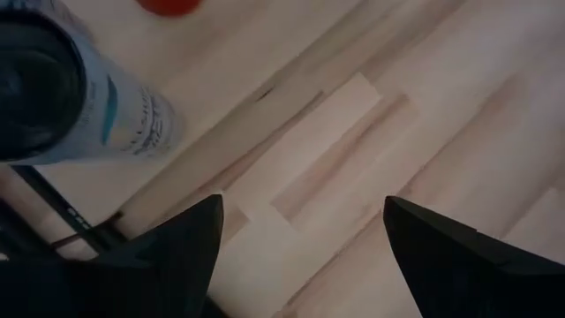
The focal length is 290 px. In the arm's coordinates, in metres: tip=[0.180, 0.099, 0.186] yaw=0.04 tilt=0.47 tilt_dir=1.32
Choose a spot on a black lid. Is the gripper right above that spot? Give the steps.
Black lid: pixel (41, 71)
Where the gripper would land: (267, 197)
Gap right in the image ≈ -0.099 m
Gap up in the image ≈ 0.050 m
Image right, in the arm's axes = (cos(yaw), sin(yaw)) = (cos(0.04), sin(0.04)) = (0.999, 0.040)
Image up, in the arm's axes = (-sin(yaw), cos(yaw)) = (-0.040, 0.999)
Move = gap right × image right + gap up × image up = -0.099 × (0.999, 0.040) + 0.050 × (-0.040, 0.999) = (-0.101, 0.046) m
Goal = tip + move = (0.180, 0.099) + (-0.101, 0.046) = (0.079, 0.145) m
Distance to move = √((-0.101)² + 0.046²) = 0.111 m
Lined up (within 0.02 m)? 0.111 ≥ 0.02, so no
